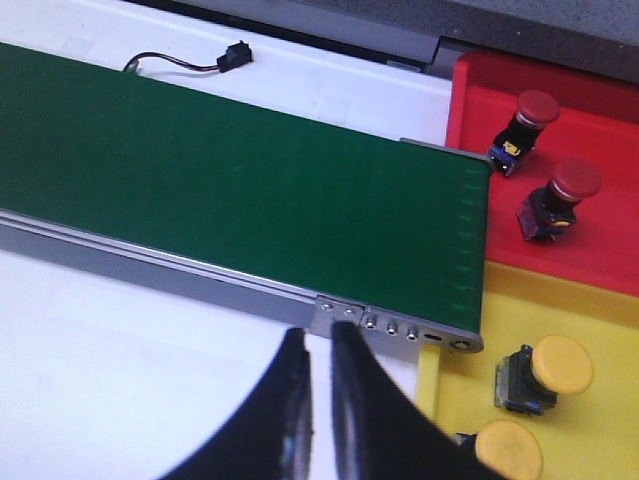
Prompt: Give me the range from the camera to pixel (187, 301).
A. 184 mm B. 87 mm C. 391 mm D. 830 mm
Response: C

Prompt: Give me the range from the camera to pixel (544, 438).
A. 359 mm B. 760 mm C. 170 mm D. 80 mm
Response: A

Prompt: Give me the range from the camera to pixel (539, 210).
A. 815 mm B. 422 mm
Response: B

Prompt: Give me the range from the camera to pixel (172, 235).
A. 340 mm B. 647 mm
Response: A

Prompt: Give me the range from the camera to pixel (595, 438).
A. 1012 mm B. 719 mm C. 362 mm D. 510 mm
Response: C

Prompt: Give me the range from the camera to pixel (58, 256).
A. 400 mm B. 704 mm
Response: A

